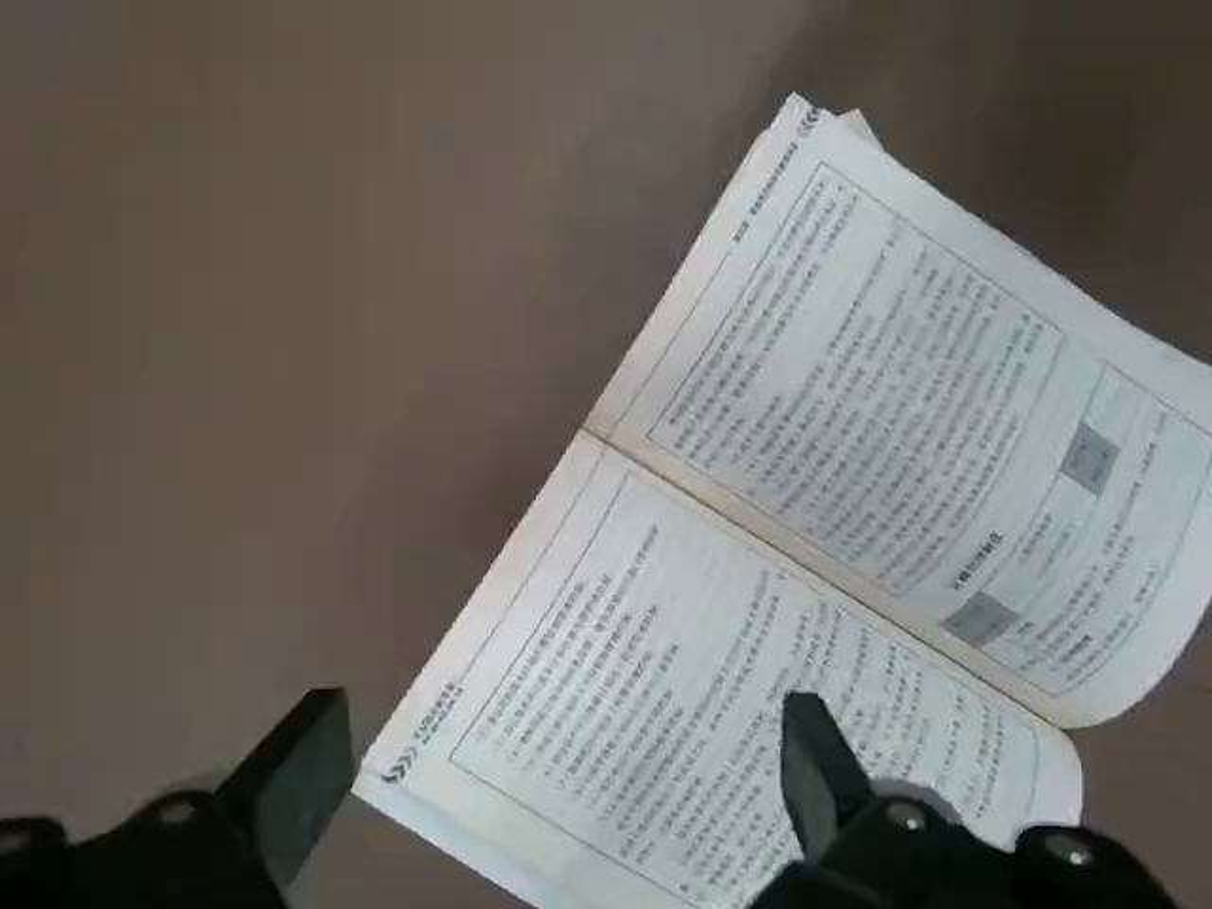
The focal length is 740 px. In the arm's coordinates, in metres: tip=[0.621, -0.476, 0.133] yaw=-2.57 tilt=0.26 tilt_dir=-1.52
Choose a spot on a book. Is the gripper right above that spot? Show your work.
Book: at (881, 474)
Going straight down, the gripper lands at: (553, 640)
Gap right in the image ≈ 0.123 m
Gap up in the image ≈ 0.059 m
Image right, in the arm's axes = (cos(yaw), sin(yaw)) = (cos(-2.57), sin(-2.57)) = (-0.841, -0.541)
Image up, in the arm's axes = (-sin(yaw), cos(yaw)) = (0.541, -0.841)
Move = gap right × image right + gap up × image up = 0.123 × (-0.841, -0.541) + 0.059 × (0.541, -0.841) = (-0.072, -0.116) m
New position = tip + move = (0.621, -0.476) + (-0.072, -0.116) = (0.549, -0.592) m
Distance to move = √((-0.072)² + (-0.116)²) = 0.137 m
Lined up (within 0.02 m)? 0.137 ≥ 0.02, so no
